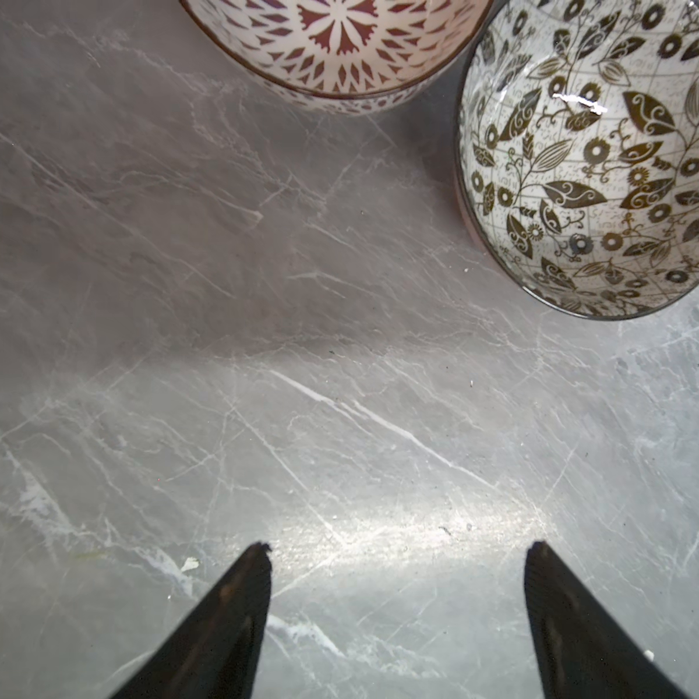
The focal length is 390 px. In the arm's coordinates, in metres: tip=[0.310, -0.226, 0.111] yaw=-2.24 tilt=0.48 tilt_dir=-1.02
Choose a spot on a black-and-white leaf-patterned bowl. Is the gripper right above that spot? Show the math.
Black-and-white leaf-patterned bowl: at (604, 163)
Spot straight below the gripper: (366, 450)
Error right in the image: about 0.111 m
Error up in the image: about 0.129 m
Image right, in the arm's axes = (cos(yaw), sin(yaw)) = (cos(-2.24), sin(-2.24)) = (-0.620, -0.784)
Image up, in the arm's axes = (-sin(yaw), cos(yaw)) = (0.784, -0.620)
Move = error right * image right + error up * image up = 0.111 * (-0.620, -0.784) + 0.129 * (0.784, -0.620) = (0.032, -0.167) m
New position = tip + move = (0.310, -0.226) + (0.032, -0.167) = (0.342, -0.393) m
Length of the move = sqrt(0.032^2 + (-0.167)^2) = 0.170 m
Lined up (within 0.02 m)? 0.170 >= 0.02, so no
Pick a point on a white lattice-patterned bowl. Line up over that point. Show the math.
White lattice-patterned bowl: at (338, 42)
Spot straight below the gripper: (366, 450)
Error right in the image: about -0.013 m
Error up in the image: about 0.168 m
Image right, in the arm's axes = (cos(yaw), sin(yaw)) = (cos(-2.24), sin(-2.24)) = (-0.620, -0.784)
Image up, in the arm's axes = (-sin(yaw), cos(yaw)) = (0.784, -0.620)
Move = error right * image right + error up * image up = -0.013 * (-0.620, -0.784) + 0.168 * (0.784, -0.620) = (0.140, -0.094) m
New position = tip + move = (0.310, -0.226) + (0.140, -0.094) = (0.450, -0.320) m
Length of the move = sqrt(0.140^2 + (-0.094)^2) = 0.169 m
Already lined up (within 0.02 m)? 0.169 >= 0.02, so no
